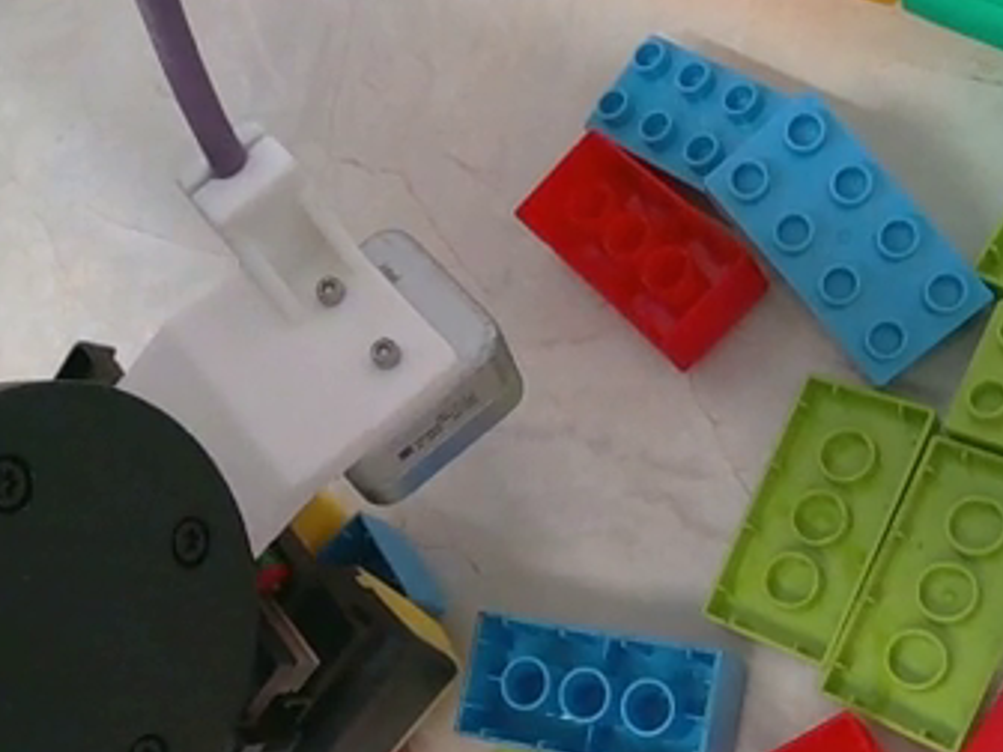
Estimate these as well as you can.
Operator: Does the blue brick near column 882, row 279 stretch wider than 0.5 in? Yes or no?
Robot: yes
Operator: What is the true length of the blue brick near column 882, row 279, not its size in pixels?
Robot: 2.5 in
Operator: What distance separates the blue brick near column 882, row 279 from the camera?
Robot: 10.4 in
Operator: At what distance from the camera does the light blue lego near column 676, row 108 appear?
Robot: 12.3 in
